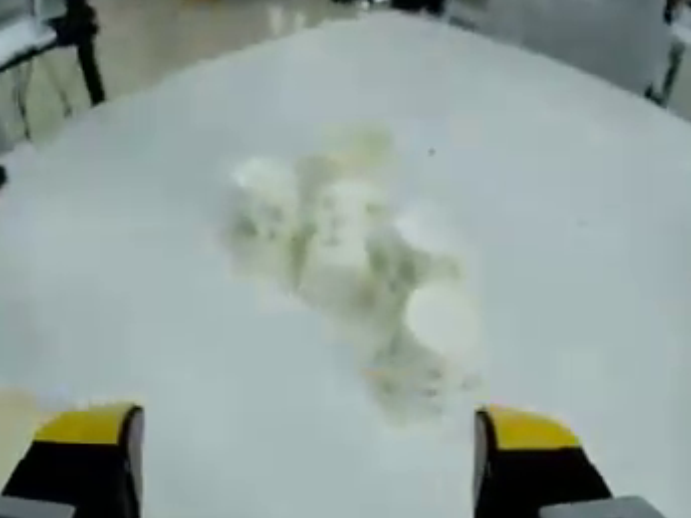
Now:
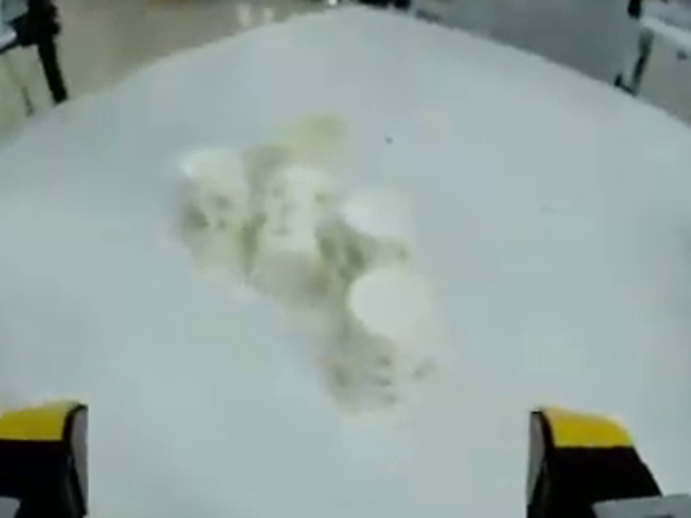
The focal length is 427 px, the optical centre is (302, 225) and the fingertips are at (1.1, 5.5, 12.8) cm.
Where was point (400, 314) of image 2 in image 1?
[451, 328]
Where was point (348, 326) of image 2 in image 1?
[399, 339]
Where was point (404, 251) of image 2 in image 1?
[456, 267]
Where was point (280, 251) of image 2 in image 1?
[329, 263]
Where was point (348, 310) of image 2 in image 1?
[402, 324]
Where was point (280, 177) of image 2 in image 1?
[330, 189]
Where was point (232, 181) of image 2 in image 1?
[283, 192]
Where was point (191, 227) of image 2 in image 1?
[240, 236]
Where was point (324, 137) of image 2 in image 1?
[374, 149]
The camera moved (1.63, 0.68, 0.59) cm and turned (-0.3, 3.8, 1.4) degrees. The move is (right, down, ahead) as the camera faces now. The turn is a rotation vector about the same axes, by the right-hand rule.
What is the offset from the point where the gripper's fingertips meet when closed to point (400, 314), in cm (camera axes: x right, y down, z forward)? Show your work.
Match in image 1: (451, 328)
Lens distortion: too large to triangulate
Estimated depth ≈ 21.5 cm
Right of the camera ≈ 5.1 cm
Down from the camera ≈ 4.6 cm
Offset = (right, down, depth) − fingertips = (5.1, 4.6, 21.5) − (1.1, 5.5, 12.8) = (4.0, -0.9, 8.7) cm
Between the fingers? no
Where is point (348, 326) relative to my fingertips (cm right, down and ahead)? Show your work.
Match in image 1: (399, 339)
Lens distortion: too large to triangulate
Estimated depth ≈ 22.2 cm
Right of the camera = (x − centre x) × depth ÷ focal length = (348 − 302) × 22.2 ÷ 427 = 2.4 cm
Down from the camera = (y − centre y) × depth ÷ focal length = (326 − 225) × 22.2 ÷ 427 = 5.3 cm
Offset = (right, down, depth) − fingertips = (2.4, 5.3, 22.2) − (1.1, 5.5, 12.8) = (1.3, -0.2, 9.4) cm
Between the fingers? no
